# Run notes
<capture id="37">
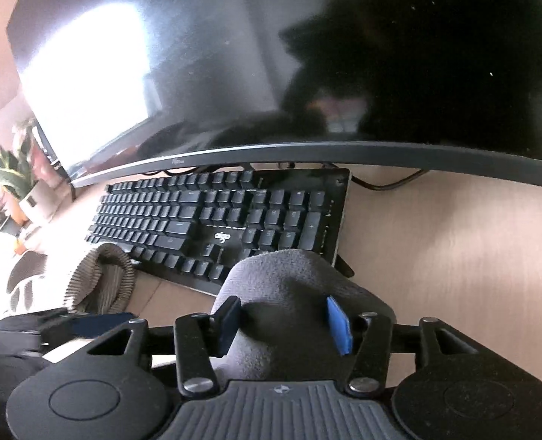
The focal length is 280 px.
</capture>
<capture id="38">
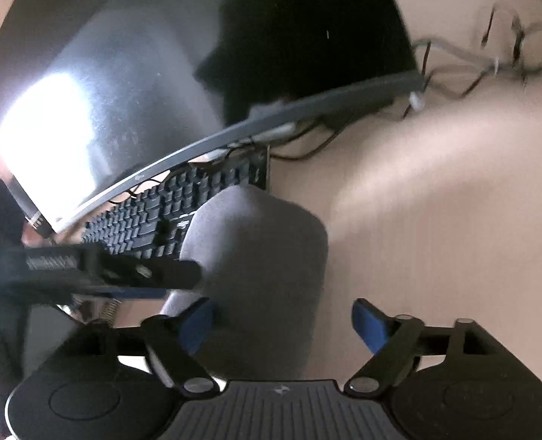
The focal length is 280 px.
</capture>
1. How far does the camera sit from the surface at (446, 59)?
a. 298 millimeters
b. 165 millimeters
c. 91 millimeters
a
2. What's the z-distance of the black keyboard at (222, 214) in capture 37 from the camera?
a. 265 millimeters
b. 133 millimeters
a
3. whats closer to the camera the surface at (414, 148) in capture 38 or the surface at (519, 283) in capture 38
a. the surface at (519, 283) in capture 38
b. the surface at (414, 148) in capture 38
a
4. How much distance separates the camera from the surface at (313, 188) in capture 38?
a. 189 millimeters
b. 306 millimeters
b
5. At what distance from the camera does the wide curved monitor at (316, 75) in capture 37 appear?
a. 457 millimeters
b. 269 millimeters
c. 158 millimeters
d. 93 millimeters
c
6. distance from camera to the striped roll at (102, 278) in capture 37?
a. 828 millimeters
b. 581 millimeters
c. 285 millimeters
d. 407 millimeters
c
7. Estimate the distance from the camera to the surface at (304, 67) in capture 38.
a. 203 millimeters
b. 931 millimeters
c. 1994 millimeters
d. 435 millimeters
a
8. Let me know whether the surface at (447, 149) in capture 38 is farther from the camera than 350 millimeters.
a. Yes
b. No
b
